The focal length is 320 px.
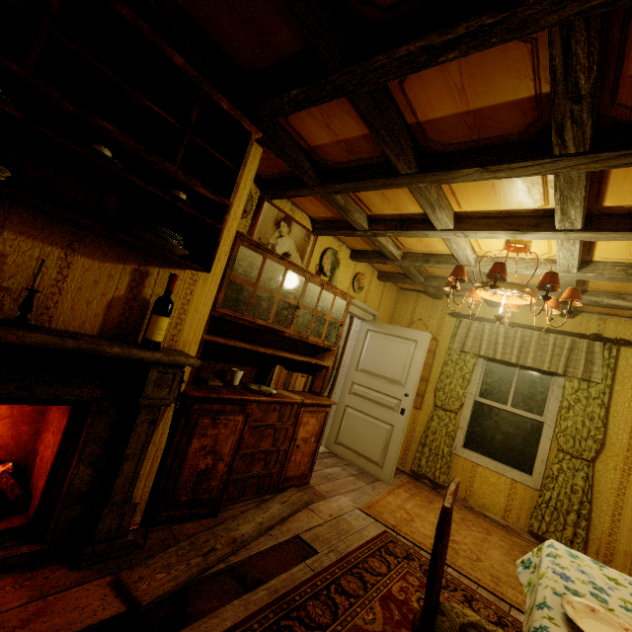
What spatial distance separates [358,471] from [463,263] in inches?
121

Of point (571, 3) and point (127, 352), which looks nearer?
point (571, 3)

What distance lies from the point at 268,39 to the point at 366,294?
3649 millimetres

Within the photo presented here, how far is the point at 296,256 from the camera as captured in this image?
11.9 ft

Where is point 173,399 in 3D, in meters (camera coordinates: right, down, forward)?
(-0.91, 0.53, 2.01)

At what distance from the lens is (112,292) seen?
1795 mm

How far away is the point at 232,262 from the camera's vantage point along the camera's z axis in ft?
8.11

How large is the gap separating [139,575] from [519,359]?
4.55m

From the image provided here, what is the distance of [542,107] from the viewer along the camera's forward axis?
1.50m

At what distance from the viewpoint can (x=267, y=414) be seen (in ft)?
9.46

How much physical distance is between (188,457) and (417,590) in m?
1.96

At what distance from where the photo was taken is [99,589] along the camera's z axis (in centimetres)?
165

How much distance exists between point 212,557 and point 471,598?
2005mm

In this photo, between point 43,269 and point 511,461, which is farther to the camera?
point 511,461

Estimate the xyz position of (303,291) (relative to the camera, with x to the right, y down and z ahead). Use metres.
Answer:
(-0.12, -0.23, 3.05)

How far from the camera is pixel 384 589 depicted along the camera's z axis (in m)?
2.26

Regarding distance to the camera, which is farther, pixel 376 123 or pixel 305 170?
pixel 305 170

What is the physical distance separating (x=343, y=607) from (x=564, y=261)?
3080mm

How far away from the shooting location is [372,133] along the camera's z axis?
1.85m

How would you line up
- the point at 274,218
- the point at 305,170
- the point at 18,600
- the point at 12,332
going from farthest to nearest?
1. the point at 274,218
2. the point at 305,170
3. the point at 18,600
4. the point at 12,332

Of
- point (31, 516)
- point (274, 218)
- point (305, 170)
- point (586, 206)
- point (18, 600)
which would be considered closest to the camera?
point (18, 600)

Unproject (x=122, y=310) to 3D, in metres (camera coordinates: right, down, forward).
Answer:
(-1.13, -0.03, 1.85)

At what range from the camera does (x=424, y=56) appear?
1299 mm
